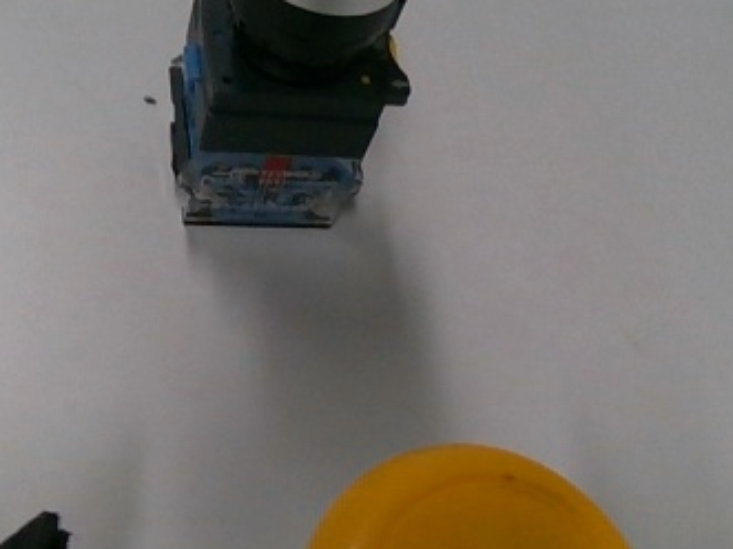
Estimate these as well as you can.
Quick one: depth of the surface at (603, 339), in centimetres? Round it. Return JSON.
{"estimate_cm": 19}

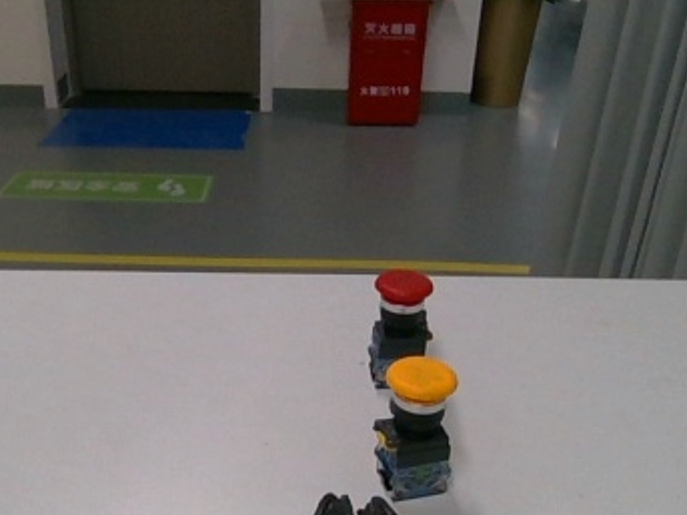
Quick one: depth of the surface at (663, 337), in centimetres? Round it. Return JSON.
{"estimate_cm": 62}

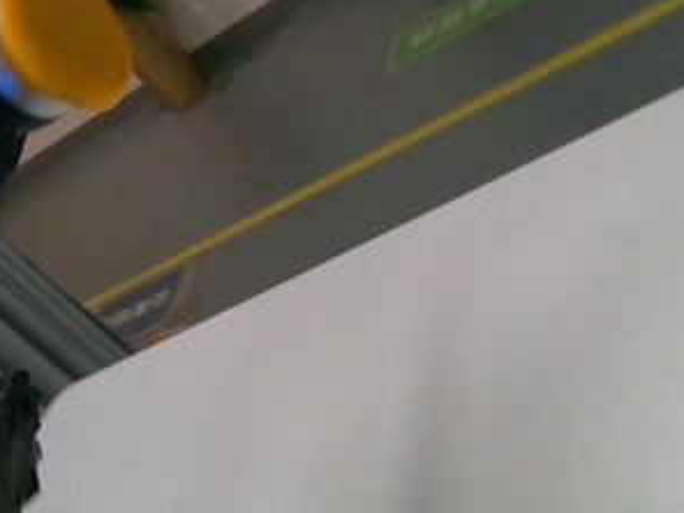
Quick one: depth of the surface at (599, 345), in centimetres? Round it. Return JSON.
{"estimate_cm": 51}

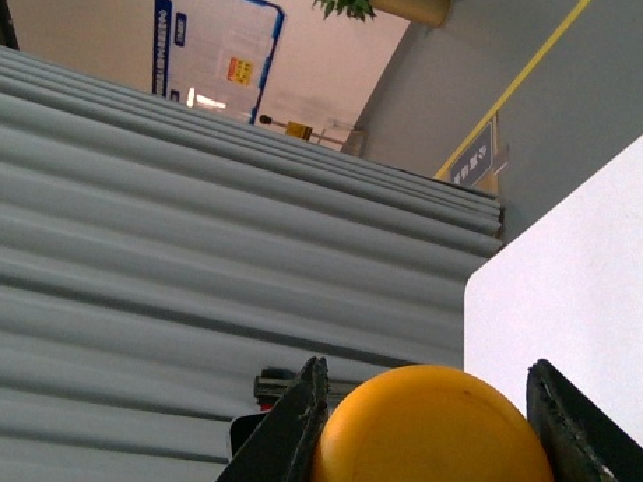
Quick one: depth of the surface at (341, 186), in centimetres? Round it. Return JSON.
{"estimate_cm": 211}

